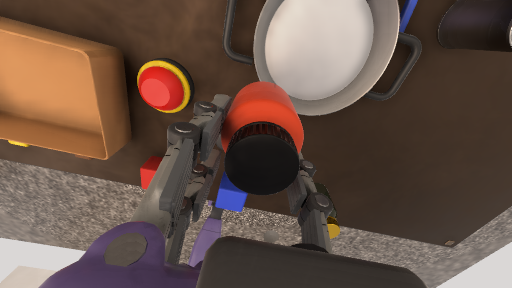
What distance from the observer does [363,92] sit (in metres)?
0.239

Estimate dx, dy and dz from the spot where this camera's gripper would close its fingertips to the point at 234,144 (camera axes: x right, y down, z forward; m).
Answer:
(-0.009, -0.009, -0.058)

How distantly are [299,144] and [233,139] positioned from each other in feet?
0.161

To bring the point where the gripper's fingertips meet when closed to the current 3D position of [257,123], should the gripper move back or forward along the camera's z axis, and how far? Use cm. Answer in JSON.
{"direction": "back", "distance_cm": 4.7}

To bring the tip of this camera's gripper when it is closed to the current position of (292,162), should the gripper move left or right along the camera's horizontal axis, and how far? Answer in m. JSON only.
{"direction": "right", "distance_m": 0.022}

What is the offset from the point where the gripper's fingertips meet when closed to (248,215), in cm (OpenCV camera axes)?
(-6.0, 58.7, 137.4)

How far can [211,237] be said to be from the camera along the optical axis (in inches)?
27.38

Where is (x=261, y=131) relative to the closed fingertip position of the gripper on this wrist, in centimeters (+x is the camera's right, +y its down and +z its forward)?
(0.5, -1.5, -5.8)

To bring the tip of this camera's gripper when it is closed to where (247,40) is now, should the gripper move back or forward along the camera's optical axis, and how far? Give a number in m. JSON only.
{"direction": "forward", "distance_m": 0.085}

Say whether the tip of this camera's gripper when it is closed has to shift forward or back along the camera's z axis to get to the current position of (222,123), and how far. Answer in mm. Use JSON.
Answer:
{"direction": "back", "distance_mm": 23}

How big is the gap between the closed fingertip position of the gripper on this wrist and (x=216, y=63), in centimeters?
16.6

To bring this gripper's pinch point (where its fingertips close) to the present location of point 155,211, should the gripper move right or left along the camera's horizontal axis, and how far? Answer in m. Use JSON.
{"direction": "left", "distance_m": 0.028}

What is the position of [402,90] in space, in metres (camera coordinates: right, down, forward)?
(0.213, -0.078, 0.266)

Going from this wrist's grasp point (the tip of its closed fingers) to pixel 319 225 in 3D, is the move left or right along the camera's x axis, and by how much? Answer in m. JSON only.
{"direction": "right", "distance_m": 0.035}

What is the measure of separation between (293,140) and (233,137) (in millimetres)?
37

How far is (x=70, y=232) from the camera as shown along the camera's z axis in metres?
1.719

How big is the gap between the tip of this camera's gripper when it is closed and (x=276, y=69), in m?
0.151

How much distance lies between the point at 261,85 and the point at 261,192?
8.8 centimetres

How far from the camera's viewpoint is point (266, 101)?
116 mm

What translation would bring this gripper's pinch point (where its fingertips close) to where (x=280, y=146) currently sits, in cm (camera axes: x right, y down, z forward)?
(1.5, -0.8, -5.8)
